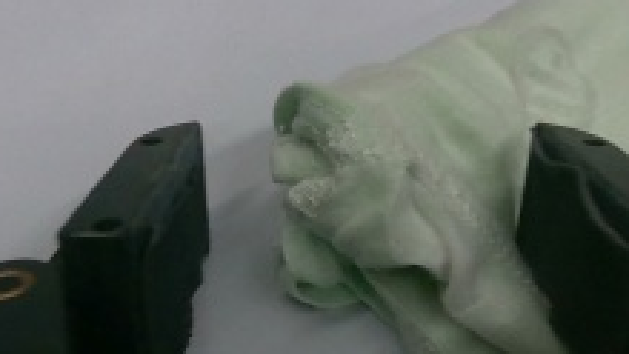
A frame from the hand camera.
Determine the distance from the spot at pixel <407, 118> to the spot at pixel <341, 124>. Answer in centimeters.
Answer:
1.1
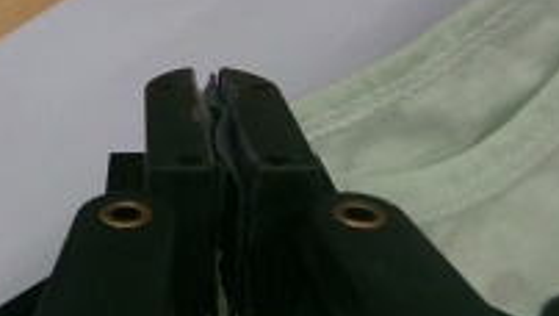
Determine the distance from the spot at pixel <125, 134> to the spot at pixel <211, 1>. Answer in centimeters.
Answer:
6.7
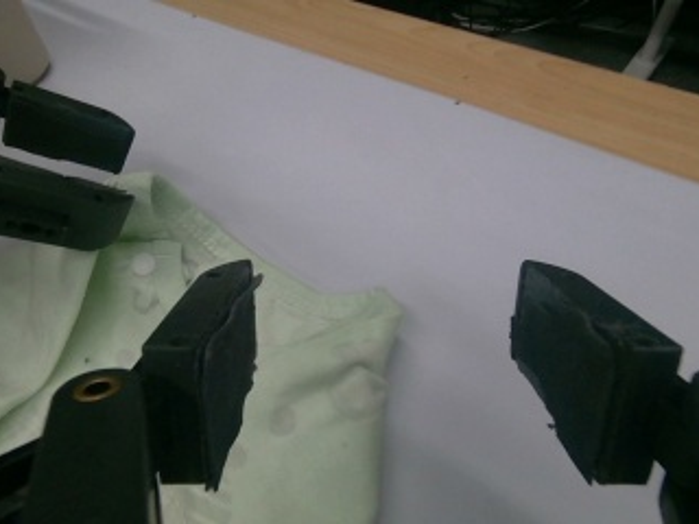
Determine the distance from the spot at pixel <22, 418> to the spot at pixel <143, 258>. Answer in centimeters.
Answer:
6.7
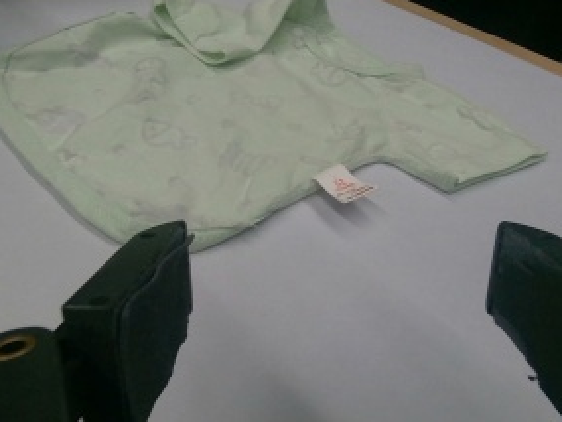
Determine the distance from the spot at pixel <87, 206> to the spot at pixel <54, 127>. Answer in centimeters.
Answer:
6.5
